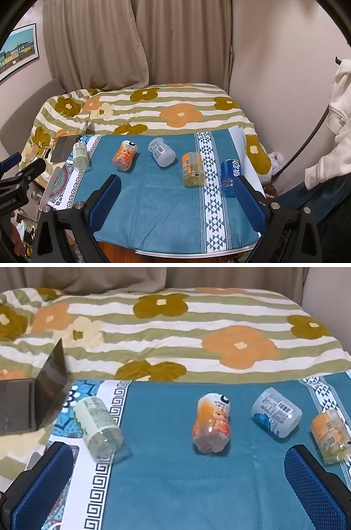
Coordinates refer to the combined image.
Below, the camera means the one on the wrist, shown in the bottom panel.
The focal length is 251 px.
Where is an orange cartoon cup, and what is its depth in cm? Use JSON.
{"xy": [211, 422], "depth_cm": 37.4}
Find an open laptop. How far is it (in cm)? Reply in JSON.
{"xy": [23, 396], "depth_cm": 76.1}
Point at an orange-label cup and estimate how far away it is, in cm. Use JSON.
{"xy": [332, 436], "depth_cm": 34.7}
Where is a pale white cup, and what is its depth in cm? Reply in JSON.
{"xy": [275, 411], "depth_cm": 39.6}
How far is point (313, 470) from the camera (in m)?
0.087
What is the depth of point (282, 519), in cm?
29.9
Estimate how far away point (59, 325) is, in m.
1.097
